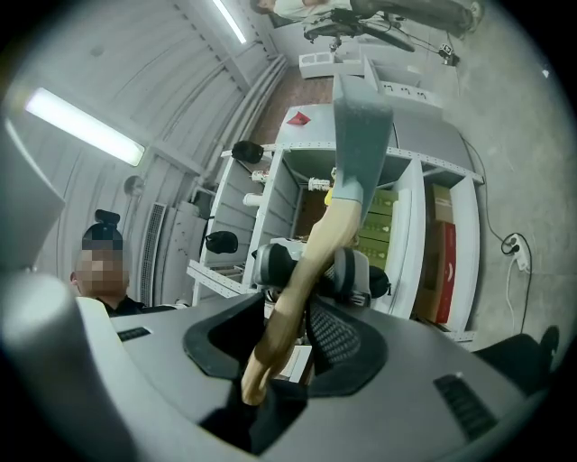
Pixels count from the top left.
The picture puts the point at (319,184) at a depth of 0.8 m.
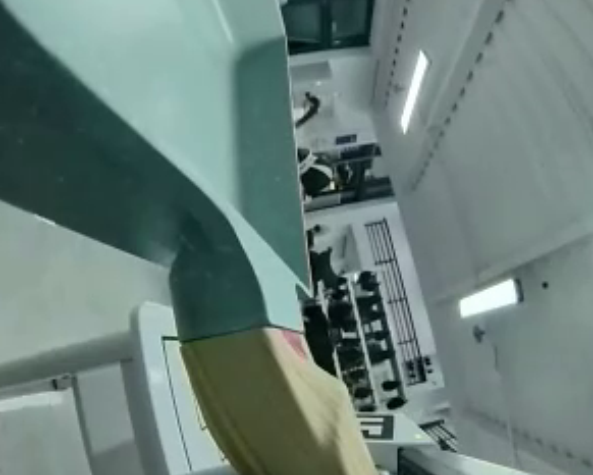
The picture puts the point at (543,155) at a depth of 2.0 m.
